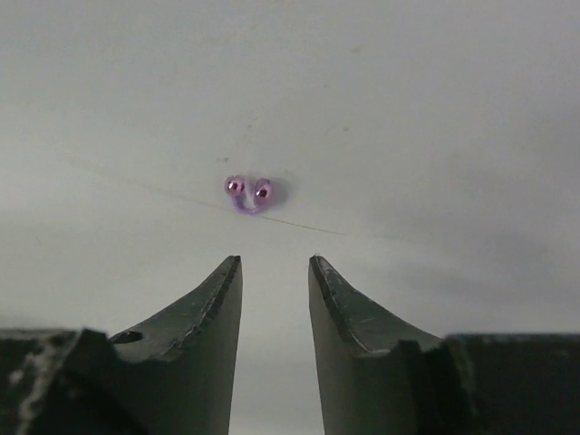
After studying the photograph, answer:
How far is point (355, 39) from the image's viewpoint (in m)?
0.24

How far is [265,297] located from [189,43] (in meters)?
0.17

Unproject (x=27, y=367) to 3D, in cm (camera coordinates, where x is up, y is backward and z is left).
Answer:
(-1.3, -3.2, 2.2)

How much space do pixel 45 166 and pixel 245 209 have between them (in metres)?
0.12

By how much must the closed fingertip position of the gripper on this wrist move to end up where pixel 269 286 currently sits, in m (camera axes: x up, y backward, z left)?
(-0.030, -0.121, 0.008)

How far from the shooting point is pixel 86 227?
0.739ft

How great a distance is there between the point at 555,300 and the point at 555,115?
0.547 ft

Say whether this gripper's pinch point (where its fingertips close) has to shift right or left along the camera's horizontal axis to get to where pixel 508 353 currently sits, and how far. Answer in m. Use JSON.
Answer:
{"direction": "right", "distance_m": 0.025}

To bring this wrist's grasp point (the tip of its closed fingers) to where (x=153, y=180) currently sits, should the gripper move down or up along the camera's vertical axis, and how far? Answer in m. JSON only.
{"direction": "up", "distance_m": 0.040}

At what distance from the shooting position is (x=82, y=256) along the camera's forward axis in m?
0.23

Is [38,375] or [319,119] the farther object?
[319,119]

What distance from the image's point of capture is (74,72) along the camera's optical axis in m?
0.20

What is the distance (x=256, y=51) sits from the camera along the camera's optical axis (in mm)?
229

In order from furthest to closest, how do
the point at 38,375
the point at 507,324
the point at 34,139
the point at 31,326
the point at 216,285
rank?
the point at 507,324, the point at 31,326, the point at 34,139, the point at 216,285, the point at 38,375

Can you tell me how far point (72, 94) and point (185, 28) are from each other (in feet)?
0.24

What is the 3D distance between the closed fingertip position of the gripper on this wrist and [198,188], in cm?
10.9

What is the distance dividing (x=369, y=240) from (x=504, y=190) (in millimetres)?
119

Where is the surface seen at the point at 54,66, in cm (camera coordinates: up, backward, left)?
(8.0, -20.0, 12.5)

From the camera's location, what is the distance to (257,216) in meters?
0.26

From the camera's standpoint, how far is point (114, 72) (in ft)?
0.69

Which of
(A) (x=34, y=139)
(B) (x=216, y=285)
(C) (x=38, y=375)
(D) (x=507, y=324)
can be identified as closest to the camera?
(C) (x=38, y=375)

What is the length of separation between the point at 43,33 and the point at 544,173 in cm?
35.6

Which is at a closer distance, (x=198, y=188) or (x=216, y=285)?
(x=216, y=285)

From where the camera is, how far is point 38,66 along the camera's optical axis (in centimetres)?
19.8

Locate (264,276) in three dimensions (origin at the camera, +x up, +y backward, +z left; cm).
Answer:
(-4.1, -26.7, 1.8)

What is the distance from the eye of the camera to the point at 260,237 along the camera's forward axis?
259mm
